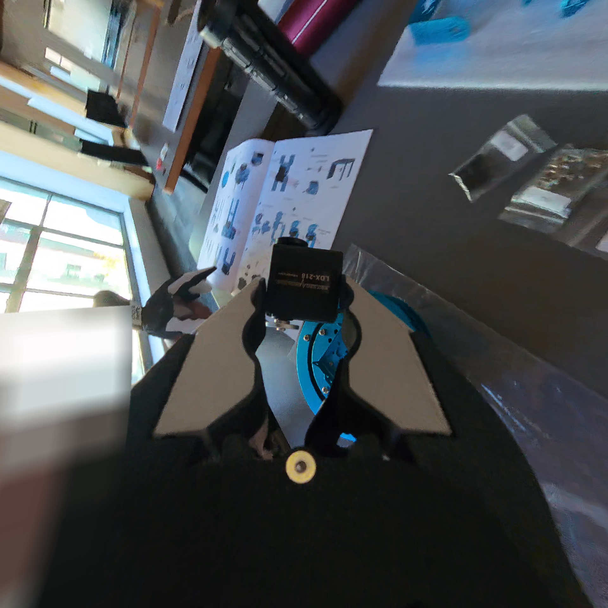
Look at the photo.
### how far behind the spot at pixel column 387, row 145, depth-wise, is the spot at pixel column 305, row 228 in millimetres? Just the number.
81

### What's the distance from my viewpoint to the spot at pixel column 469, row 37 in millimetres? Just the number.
240

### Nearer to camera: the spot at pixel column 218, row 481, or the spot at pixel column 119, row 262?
spot at pixel column 218, row 481

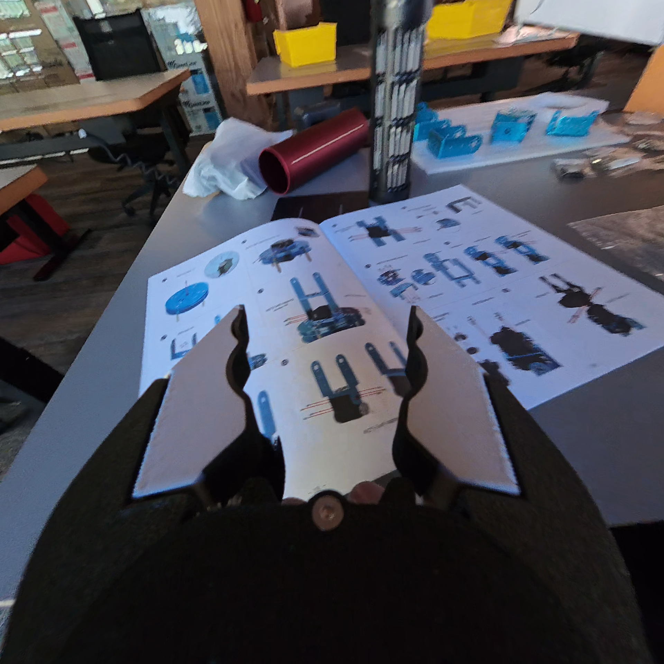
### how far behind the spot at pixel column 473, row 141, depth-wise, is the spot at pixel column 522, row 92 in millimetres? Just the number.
2419

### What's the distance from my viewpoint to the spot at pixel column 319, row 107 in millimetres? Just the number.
491

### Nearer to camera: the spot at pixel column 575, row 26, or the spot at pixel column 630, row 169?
spot at pixel column 630, row 169

